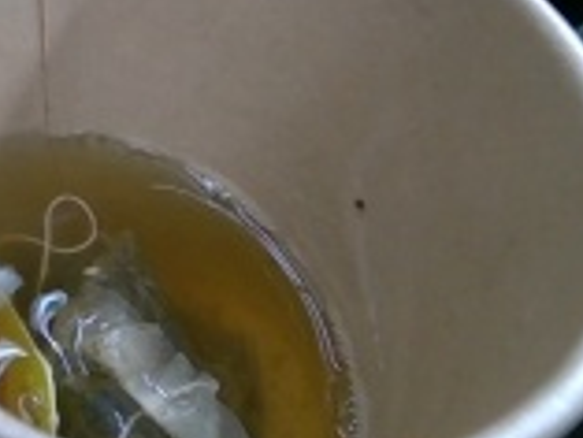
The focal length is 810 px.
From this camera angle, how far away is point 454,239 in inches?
3.87

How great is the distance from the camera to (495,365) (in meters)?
0.084

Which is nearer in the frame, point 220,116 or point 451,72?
point 451,72

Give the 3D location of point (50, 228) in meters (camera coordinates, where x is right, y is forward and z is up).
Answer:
(-0.041, 0.133, -0.002)

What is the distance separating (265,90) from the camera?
0.119 m

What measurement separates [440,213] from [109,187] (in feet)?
0.196

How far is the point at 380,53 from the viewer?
3.93 inches

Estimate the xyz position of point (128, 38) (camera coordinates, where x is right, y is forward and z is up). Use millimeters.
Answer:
(-23, 114, 26)

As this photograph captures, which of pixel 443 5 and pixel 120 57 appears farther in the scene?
pixel 120 57

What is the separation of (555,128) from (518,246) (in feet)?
0.040

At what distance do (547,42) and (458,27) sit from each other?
0.035 feet

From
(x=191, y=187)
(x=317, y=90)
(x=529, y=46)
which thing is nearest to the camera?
(x=529, y=46)

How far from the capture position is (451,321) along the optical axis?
0.319 feet

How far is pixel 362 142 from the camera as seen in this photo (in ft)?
0.367

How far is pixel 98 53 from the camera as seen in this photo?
0.114m

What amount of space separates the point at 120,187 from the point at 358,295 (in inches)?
1.71

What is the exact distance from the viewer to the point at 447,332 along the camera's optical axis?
97 millimetres

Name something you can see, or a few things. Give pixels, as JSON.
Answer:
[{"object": "tea bag", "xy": [146, 361]}]
